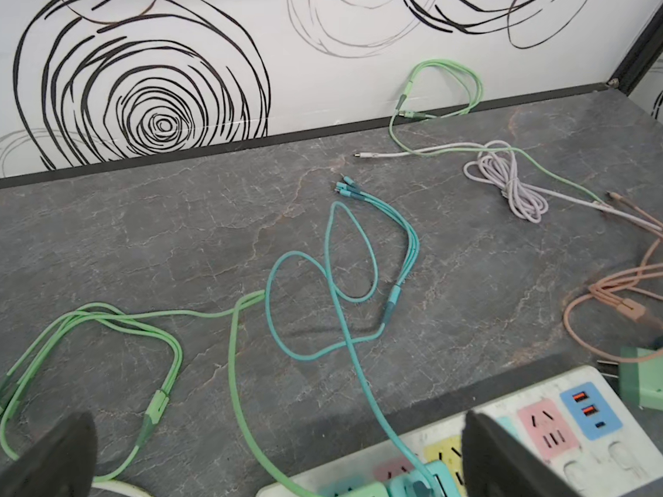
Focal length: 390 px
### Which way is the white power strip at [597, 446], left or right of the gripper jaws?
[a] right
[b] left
[a] right

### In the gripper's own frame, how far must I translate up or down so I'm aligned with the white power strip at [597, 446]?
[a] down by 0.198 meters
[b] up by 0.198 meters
[a] down by 0.198 meters

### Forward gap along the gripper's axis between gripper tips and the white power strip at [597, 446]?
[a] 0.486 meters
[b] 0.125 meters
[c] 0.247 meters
[b] 0.125 meters

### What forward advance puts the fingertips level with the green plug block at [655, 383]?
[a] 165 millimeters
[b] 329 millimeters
[a] 165 millimeters

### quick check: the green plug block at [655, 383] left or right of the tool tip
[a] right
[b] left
[a] right

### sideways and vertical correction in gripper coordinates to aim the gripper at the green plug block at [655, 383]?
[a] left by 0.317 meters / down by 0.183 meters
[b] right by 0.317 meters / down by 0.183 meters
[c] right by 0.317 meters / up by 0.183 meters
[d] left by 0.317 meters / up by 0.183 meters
[b] right by 0.317 meters / down by 0.183 meters

